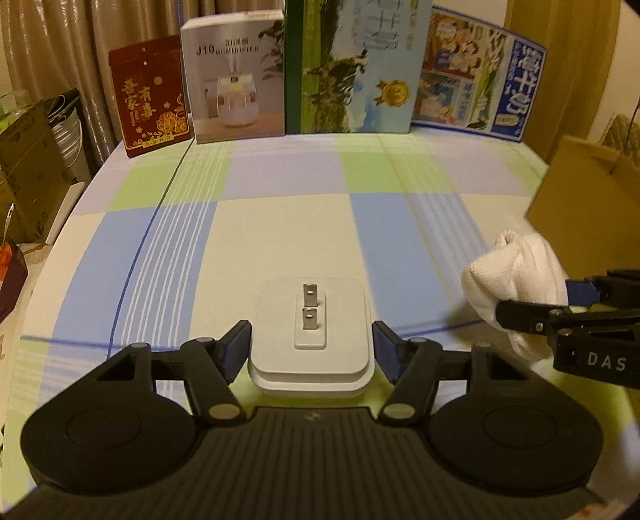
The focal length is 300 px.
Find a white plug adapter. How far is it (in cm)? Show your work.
Location: (312, 343)
Edges: (252, 337), (371, 337)
Size in pixels = 371 - 252 = 119 px
True size ≈ 5.3 cm
Distance = focal length · true size / size in pixels = 300 · 5.3 / 119 = 13.4 cm
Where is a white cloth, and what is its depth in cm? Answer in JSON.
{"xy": [523, 269], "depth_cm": 14.7}
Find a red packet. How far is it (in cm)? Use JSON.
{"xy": [147, 69], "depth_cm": 30.0}
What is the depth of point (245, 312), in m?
0.225
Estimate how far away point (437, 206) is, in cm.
32.1
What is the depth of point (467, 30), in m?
0.330
